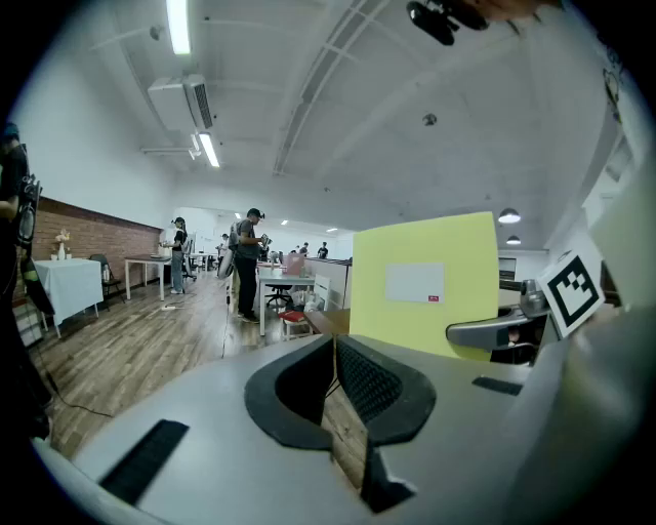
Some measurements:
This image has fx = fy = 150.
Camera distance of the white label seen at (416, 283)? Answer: approximately 22 centimeters
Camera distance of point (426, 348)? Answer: approximately 18 centimeters
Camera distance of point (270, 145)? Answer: approximately 271 centimeters
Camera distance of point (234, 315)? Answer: approximately 218 centimeters
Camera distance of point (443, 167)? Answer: approximately 278 centimeters
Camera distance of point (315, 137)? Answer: approximately 263 centimeters
